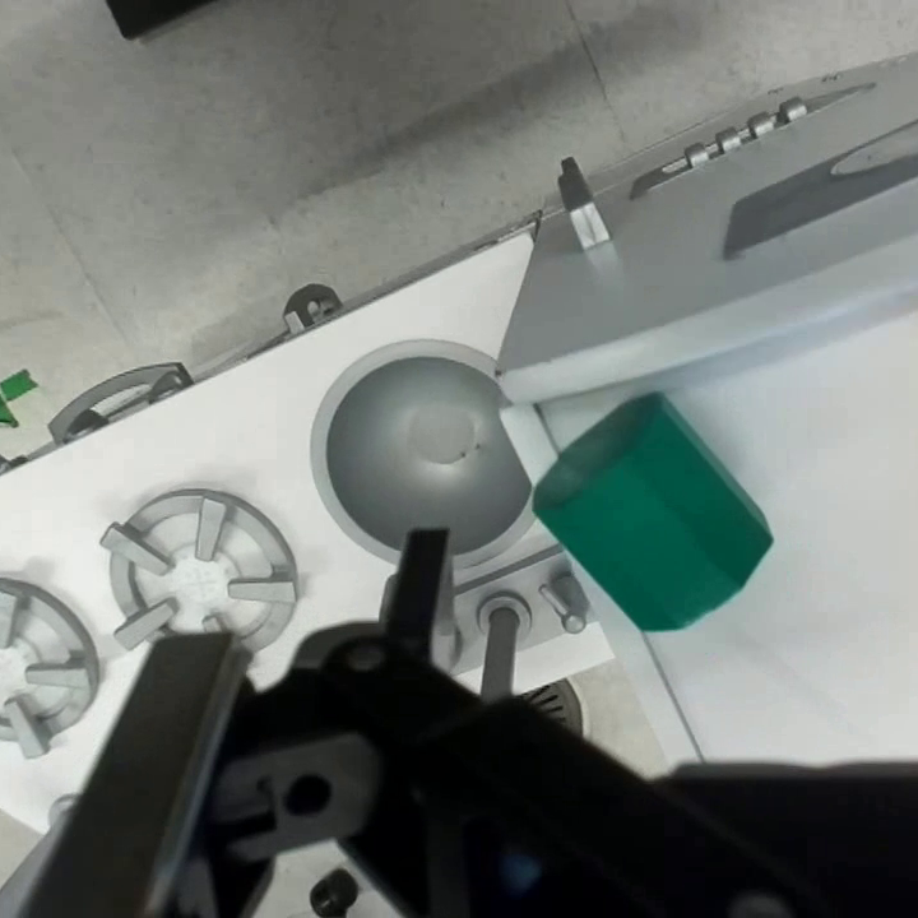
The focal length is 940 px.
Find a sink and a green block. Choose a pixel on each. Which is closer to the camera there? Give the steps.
Sink: at (422, 446), depth ≈ 65.3 cm
Green block: at (650, 518), depth ≈ 19.7 cm
Comparison: 19.7 < 65.3
Answer: green block
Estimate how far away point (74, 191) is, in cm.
102.8
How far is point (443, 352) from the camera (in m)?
0.606
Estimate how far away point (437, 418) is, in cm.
64.1
